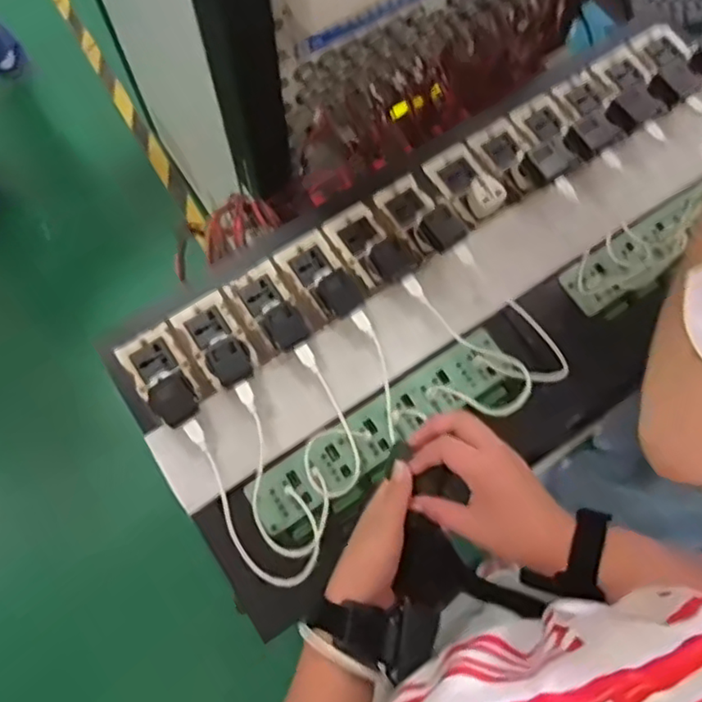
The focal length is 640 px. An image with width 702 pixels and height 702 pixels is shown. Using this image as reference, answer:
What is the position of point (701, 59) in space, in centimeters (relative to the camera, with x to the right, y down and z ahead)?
(43.5, -36.1, 77.3)

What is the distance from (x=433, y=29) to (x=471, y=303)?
36.9 cm

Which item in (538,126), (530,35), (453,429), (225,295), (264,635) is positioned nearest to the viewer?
(453,429)

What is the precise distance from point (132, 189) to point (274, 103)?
38.20 inches

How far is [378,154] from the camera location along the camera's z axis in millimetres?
862

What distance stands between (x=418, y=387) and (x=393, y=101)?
398mm

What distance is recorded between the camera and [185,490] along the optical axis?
2.221 feet

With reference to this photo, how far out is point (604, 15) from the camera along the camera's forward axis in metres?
0.967

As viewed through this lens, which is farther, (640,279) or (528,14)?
(528,14)

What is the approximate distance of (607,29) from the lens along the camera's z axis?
3.114ft

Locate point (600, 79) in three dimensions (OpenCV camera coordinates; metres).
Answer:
(0.326, -0.356, 0.818)

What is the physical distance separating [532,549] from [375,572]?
11.8 cm

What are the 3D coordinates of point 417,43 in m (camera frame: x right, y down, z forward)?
(0.086, -0.397, 0.805)

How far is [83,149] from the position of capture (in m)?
1.711

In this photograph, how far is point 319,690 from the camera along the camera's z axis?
46.4cm

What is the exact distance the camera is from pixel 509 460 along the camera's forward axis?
0.487 meters

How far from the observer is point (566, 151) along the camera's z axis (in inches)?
29.84

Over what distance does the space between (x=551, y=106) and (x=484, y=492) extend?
56.3 centimetres

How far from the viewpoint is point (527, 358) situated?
0.728 metres

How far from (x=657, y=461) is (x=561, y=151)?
1.576 feet

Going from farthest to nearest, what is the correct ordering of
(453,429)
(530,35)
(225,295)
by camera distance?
(530,35) → (225,295) → (453,429)

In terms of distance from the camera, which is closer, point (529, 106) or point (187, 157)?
point (529, 106)

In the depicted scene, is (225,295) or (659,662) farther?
(225,295)
